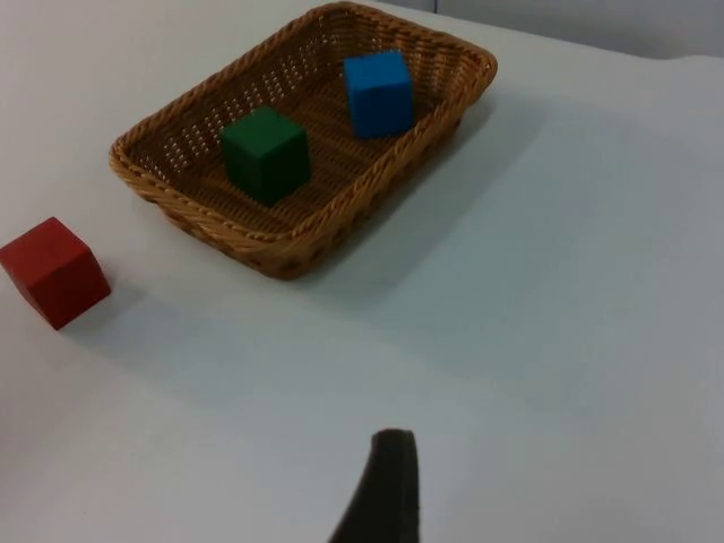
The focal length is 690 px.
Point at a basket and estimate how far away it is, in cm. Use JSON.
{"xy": [283, 243], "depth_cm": 45.0}
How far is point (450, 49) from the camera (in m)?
0.602
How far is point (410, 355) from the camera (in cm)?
46.8
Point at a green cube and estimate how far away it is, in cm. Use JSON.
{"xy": [265, 153], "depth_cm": 51.7}
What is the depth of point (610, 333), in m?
0.472
